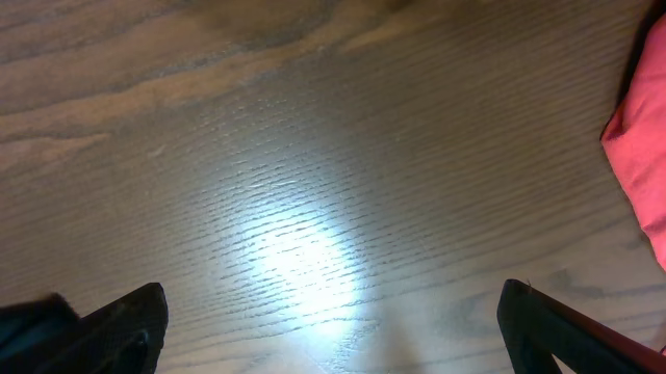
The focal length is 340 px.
(1) Before grasping the fabric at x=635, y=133, should you move the gripper right?
Solution: yes
(2) Determine if the end effector, advanced 0.2 metres along its pointing direction, would still be short of the fabric.
Solution: no
(3) Using the camera on the wrist, should the hand be nudged up or down to point right at the fabric?
Solution: up
